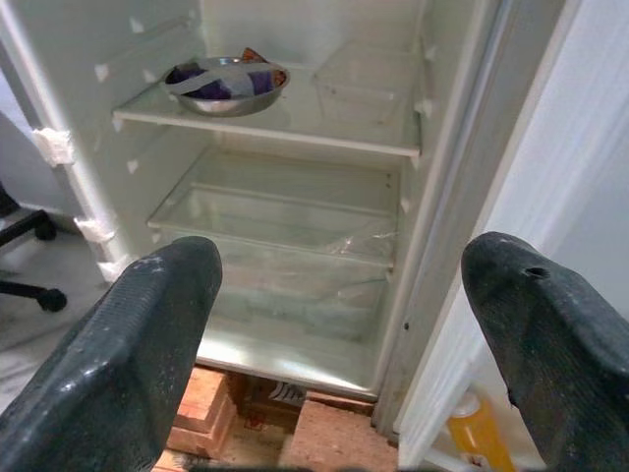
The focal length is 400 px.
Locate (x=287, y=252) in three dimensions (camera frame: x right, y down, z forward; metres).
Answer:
(-0.045, 0.026, 0.604)

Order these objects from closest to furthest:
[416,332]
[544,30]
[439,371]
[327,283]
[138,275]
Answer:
[138,275]
[544,30]
[439,371]
[416,332]
[327,283]

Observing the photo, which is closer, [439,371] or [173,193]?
[439,371]

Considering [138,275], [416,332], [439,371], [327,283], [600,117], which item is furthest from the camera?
[327,283]

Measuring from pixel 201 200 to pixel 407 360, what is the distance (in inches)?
17.85

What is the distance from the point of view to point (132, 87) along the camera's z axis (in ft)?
1.688

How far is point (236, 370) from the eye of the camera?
0.696m

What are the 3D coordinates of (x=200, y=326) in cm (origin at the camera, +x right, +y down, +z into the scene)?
(-2.6, 2.0, 8.9)

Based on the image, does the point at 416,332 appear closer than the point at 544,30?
No

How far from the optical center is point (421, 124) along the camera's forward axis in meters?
0.455

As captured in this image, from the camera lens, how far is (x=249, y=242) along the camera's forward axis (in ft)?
1.994

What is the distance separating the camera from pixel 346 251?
1.887ft

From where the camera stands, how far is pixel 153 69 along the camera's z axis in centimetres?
55.1

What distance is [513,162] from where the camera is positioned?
236 millimetres

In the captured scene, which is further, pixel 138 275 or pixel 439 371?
pixel 439 371

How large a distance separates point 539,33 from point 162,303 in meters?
0.244

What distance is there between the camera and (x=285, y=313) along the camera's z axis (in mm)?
719

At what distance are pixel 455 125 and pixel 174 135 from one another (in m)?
0.472

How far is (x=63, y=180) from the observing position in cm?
46.5

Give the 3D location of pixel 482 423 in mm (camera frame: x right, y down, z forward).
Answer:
(197, 224, 471)

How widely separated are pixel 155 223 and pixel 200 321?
57.0 cm

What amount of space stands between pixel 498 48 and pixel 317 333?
1.870 ft

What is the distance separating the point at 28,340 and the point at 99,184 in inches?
27.85
